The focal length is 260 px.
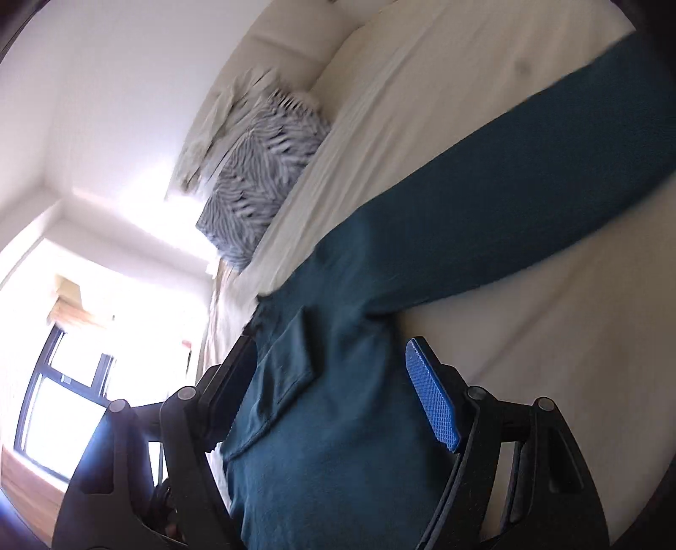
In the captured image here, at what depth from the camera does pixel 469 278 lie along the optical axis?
15.3cm

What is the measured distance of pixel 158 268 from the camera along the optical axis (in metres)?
2.18

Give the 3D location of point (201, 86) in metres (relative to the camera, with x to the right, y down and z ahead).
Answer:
(-0.917, -1.307, 1.337)

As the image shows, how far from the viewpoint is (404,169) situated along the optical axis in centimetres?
26.9

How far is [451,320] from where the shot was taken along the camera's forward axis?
6.33 inches

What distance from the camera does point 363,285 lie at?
0.805 ft

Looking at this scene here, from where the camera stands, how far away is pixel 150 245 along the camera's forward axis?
2130 mm

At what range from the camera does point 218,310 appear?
1.07 m

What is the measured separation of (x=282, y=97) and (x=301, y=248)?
567 millimetres

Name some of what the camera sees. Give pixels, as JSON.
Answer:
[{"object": "window", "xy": [64, 402]}]

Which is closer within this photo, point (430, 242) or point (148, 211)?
point (430, 242)

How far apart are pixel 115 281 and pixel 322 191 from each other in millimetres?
2492

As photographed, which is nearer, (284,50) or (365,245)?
(365,245)

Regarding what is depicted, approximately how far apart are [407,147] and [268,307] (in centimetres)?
35.0

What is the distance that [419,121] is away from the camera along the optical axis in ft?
0.88

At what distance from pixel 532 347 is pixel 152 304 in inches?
108.73

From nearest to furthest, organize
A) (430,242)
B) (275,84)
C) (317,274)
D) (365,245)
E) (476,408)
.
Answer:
(476,408) < (430,242) < (365,245) < (317,274) < (275,84)

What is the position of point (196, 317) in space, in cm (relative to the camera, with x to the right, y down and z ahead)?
(-130.6, 44.6, 227.5)
